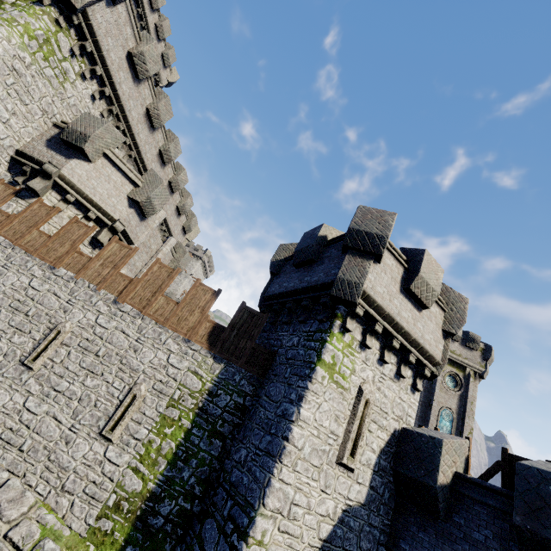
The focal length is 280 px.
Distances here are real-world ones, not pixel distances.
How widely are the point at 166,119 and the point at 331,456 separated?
21024 millimetres

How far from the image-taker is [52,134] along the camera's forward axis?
13.0 m

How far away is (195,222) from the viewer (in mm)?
29109

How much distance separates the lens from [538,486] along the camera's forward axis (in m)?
6.07

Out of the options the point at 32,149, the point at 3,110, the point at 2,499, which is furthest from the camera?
the point at 32,149

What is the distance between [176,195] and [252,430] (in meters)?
21.7

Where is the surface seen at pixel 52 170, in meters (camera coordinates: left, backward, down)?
(9.62, -11.87, -4.51)

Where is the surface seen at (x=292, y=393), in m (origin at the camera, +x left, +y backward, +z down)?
(-0.48, -7.90, 3.39)

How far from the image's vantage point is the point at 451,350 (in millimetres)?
30891

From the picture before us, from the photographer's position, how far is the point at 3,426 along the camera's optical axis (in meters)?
8.12

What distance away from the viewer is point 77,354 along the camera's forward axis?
923 centimetres

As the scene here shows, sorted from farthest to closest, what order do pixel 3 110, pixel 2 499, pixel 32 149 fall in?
pixel 32 149 → pixel 3 110 → pixel 2 499

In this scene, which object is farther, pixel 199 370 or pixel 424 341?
pixel 424 341

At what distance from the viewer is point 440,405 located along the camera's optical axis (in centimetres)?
2856

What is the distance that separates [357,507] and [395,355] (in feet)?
15.2

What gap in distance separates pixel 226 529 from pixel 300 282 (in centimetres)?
756

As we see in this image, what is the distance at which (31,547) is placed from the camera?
688 centimetres

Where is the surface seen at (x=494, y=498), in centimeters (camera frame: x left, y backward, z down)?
(-556, -700, 565)

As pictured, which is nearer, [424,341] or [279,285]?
[424,341]

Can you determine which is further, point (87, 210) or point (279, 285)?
point (87, 210)

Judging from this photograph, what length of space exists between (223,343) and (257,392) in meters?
2.04

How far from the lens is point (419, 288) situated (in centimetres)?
980

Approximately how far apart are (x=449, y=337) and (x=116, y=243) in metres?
13.9
